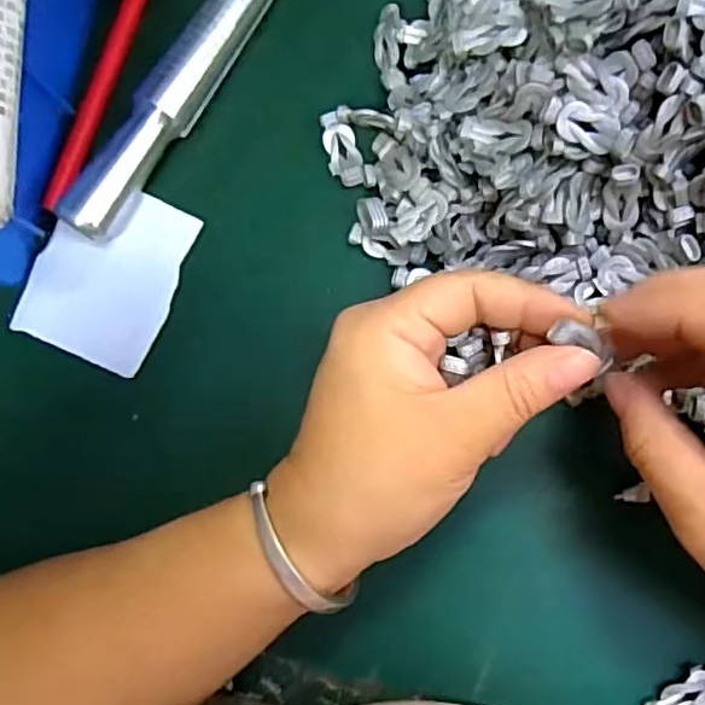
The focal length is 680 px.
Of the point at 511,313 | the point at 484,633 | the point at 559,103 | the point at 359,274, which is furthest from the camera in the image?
the point at 359,274

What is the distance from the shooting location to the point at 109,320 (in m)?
0.31

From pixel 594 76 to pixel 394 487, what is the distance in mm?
164

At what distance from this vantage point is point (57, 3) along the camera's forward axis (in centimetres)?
29.7

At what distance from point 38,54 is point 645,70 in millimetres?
233

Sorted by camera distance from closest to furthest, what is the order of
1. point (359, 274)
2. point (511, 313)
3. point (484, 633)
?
point (511, 313)
point (484, 633)
point (359, 274)

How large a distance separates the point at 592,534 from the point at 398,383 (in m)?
0.13

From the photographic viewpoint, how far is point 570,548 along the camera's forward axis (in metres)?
0.27

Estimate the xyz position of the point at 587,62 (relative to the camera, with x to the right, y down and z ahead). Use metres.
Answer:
(0.086, -0.104, 0.242)

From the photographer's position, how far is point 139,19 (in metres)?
0.33

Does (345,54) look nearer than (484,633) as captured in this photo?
No

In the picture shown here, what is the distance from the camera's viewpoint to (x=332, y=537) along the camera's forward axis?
0.21m

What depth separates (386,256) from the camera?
11.67 inches

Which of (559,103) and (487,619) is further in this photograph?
(487,619)

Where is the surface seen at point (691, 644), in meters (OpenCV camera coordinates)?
(0.139, 0.119, 0.259)

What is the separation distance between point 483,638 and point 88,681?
14.6cm

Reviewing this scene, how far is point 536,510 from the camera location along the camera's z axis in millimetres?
278

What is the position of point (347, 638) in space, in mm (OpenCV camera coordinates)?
(-1, 118, 276)

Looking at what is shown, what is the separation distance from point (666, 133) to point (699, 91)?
0.055ft

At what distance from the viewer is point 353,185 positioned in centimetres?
30.2

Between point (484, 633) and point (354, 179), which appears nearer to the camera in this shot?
point (484, 633)

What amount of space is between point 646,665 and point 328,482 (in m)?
0.16

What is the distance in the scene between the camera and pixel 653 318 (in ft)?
0.63
